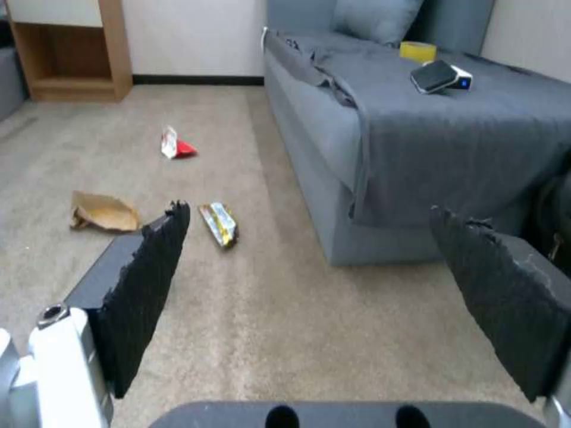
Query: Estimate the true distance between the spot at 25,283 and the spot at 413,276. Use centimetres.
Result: 87.7
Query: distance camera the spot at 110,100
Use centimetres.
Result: 152.0
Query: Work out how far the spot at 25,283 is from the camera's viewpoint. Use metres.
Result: 0.620
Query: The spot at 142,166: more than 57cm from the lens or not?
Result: Yes
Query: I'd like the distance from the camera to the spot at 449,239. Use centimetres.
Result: 11.1
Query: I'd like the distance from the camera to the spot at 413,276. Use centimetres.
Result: 70.6
